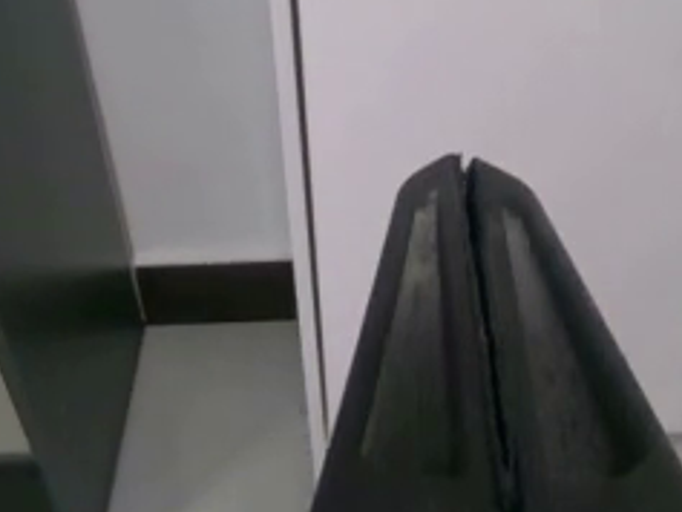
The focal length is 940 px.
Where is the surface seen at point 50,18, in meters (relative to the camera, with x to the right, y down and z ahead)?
(-0.203, -0.166, 0.671)

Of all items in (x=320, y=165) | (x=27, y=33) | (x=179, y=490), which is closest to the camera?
(x=320, y=165)

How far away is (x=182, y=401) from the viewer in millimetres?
872

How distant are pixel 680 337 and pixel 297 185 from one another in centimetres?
26.9

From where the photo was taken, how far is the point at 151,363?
35.83 inches

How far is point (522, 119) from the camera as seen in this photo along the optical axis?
48.0 cm

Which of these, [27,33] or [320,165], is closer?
[320,165]

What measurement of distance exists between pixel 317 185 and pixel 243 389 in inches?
16.21

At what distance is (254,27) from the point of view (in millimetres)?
741

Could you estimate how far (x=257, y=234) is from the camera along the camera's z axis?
2.901 feet

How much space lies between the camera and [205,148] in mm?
820

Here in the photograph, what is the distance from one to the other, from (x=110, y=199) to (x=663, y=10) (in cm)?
52.5

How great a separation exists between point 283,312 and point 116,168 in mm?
215

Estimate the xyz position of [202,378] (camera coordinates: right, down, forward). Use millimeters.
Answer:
(-127, 111, 884)

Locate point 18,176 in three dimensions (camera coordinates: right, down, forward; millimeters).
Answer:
(-202, -50, 606)

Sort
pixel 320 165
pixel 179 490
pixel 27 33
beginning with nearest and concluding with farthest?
pixel 320 165 → pixel 27 33 → pixel 179 490

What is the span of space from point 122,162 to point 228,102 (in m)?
0.113

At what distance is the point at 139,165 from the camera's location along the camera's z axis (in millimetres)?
831

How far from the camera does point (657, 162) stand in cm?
50.1

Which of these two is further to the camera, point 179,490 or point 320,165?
point 179,490

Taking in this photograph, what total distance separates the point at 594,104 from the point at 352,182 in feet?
0.429

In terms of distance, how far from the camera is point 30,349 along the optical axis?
62.5 centimetres
